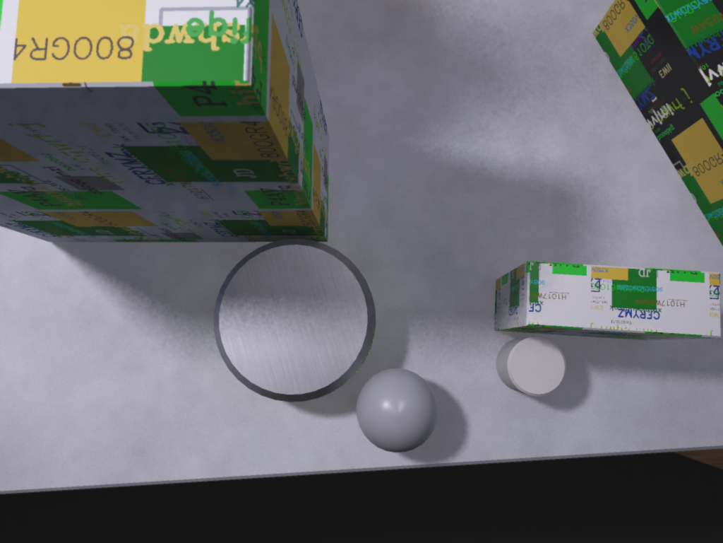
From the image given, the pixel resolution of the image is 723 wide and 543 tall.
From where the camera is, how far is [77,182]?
0.692 ft

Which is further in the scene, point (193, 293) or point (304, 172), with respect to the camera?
point (193, 293)

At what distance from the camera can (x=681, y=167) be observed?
321 mm

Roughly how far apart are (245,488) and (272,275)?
0.839 meters

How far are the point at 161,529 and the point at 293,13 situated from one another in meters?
0.803

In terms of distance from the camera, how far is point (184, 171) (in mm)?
198

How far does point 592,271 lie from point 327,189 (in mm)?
151

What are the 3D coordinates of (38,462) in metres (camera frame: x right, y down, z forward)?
(-0.183, 0.108, 0.317)

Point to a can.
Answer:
(294, 320)

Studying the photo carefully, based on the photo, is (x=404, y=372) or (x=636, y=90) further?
(x=636, y=90)

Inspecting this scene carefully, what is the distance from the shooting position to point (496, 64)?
340mm

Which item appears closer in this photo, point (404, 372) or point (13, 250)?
point (404, 372)

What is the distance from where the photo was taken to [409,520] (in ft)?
2.519

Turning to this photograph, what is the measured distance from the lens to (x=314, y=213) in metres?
0.261

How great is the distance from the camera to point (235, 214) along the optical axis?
0.857 feet

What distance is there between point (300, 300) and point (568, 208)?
0.542ft

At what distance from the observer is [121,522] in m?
0.849

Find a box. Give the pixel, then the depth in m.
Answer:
[608, 302], 0.247 m

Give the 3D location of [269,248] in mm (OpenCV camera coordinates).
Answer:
(-48, -12, 294)
